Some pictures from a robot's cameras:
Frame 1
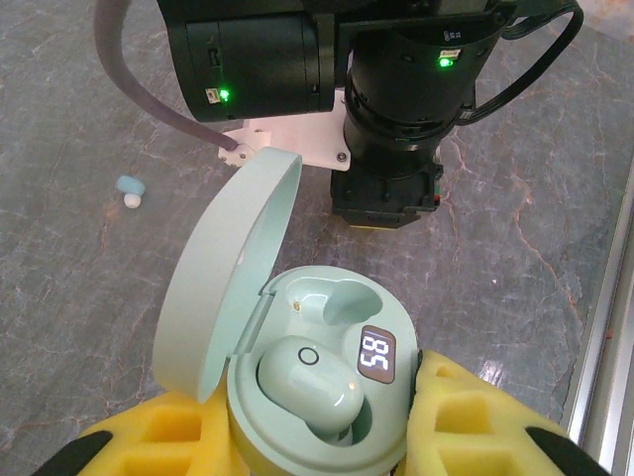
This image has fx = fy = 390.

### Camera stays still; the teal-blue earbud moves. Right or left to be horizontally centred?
Right

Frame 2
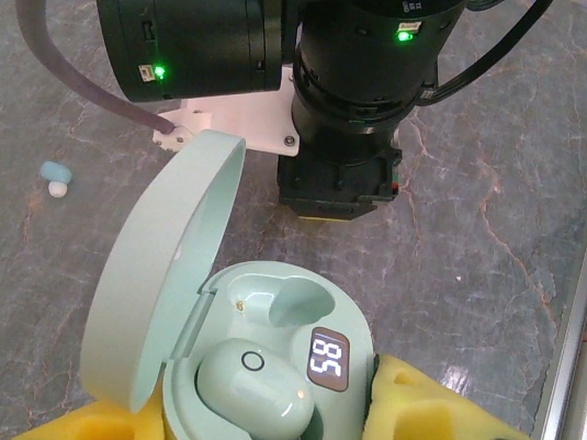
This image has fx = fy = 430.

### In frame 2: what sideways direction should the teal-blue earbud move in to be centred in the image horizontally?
Right

